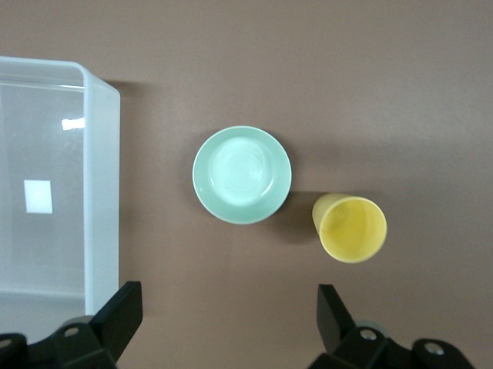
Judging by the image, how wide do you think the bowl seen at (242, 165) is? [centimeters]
12.5 centimeters
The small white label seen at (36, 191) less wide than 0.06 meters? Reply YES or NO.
YES
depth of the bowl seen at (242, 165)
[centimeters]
39.8 centimeters
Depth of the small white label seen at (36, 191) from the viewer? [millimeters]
401 millimeters
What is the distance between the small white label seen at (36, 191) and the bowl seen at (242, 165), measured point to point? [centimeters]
28.1 centimeters
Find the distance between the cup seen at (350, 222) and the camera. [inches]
15.8 inches
